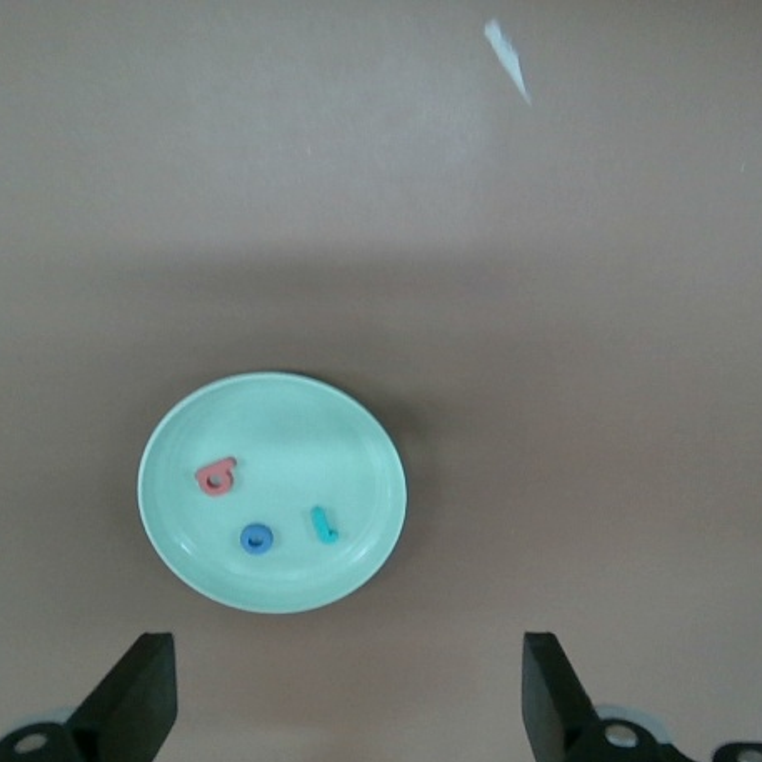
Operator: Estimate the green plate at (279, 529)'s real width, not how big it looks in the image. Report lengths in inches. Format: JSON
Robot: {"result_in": 7.8}
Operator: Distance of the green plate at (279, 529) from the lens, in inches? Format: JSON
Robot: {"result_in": 20.2}
